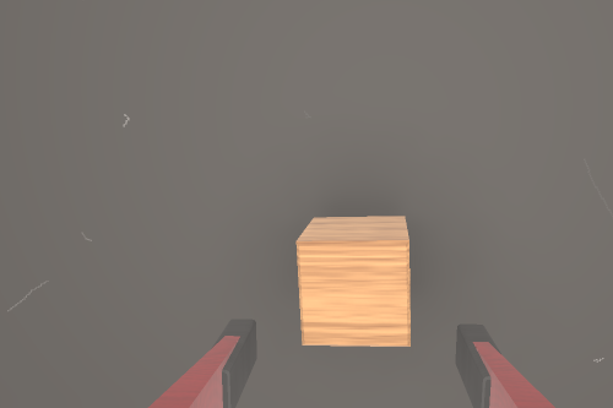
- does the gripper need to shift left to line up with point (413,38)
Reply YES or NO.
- NO
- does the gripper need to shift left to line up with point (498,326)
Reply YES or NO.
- NO
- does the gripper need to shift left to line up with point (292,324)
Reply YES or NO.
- YES
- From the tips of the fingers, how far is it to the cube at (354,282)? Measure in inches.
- 0.9 inches from the fingertips.
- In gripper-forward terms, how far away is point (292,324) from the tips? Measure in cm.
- 2.6 centimeters.
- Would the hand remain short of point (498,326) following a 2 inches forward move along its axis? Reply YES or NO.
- NO
